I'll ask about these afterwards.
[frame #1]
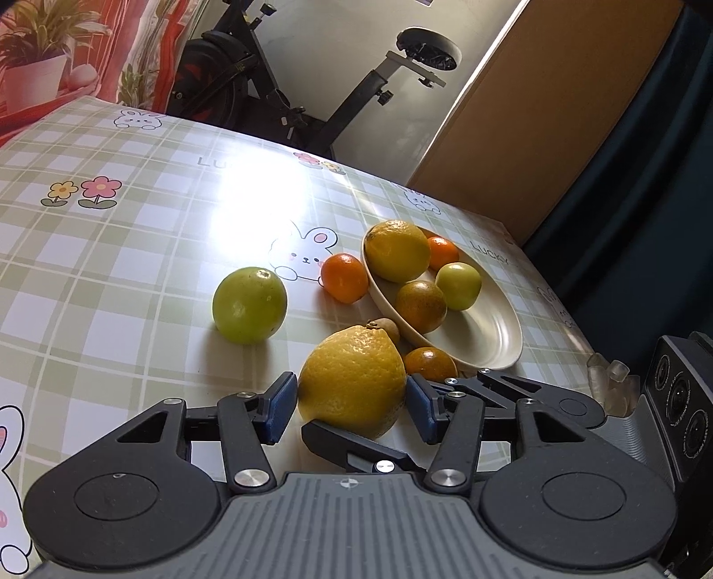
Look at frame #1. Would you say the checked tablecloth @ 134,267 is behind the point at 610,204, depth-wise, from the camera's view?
Nope
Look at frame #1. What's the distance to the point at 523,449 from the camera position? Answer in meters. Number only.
0.066
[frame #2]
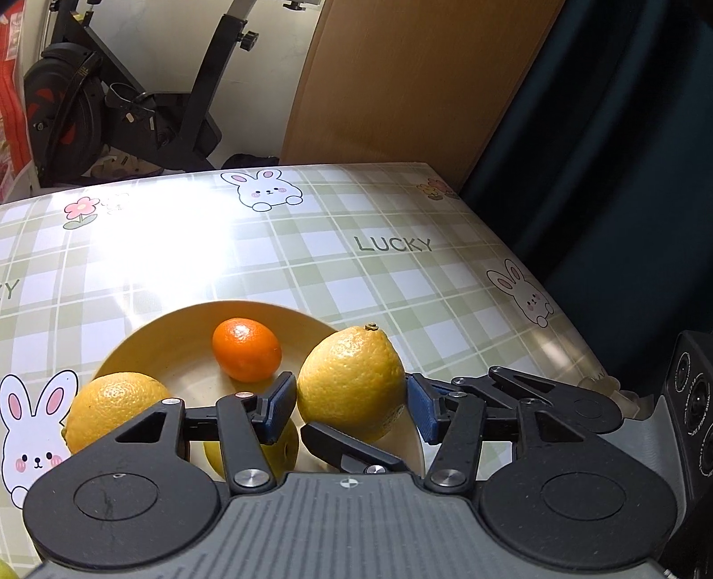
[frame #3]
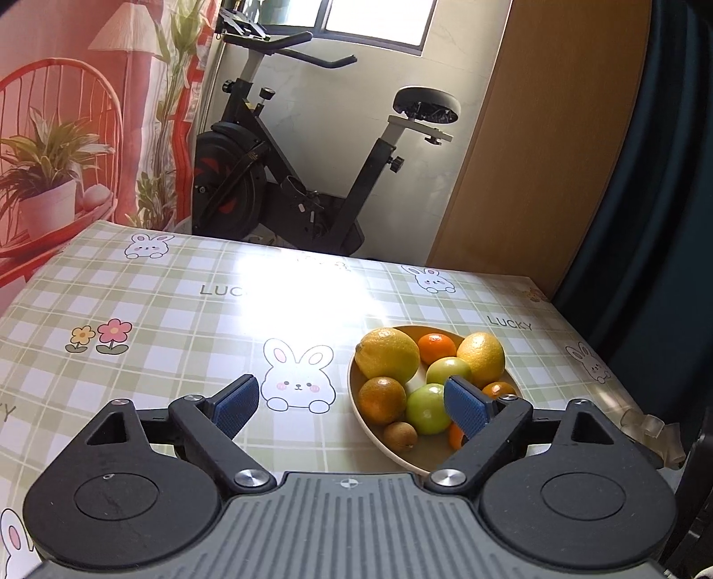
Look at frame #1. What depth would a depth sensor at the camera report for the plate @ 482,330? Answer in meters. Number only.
0.327
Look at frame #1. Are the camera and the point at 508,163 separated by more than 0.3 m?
Yep
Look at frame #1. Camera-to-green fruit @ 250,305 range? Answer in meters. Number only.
0.175
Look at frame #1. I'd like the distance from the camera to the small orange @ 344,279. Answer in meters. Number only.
0.250
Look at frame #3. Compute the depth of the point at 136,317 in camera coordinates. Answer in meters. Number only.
0.303
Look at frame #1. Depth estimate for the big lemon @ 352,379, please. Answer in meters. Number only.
0.132
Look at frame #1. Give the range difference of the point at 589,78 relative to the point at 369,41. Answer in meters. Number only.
-0.546
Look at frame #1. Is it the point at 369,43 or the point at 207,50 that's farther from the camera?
point at 369,43
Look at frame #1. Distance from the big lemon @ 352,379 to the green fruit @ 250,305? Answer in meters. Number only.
0.076
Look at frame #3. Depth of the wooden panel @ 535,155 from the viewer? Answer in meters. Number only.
0.554
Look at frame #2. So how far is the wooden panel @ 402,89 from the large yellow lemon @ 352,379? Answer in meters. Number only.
0.437
